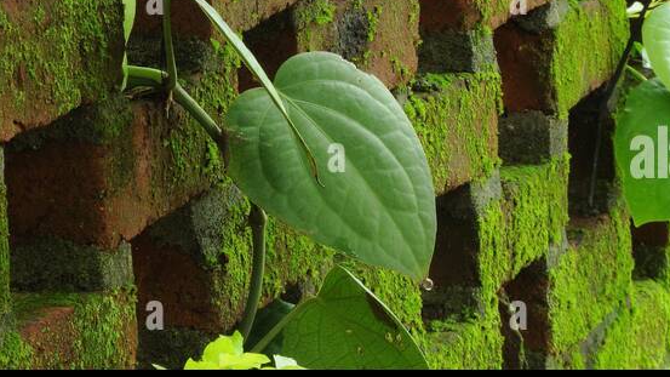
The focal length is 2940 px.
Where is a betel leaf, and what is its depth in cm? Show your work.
Pixel: (351, 158)
Opposite edges: (247, 90), (430, 256)
Size in the image = √((430 − 247)² + (256 − 90)²) = 247 px
Real size ≈ 15.2 cm
Depth = focal length × real size ÷ size in the image = 2940 × 15.2 ÷ 247 = 180.9 cm
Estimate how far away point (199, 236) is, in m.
1.881
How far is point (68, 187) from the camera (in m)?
1.787
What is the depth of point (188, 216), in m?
1.884
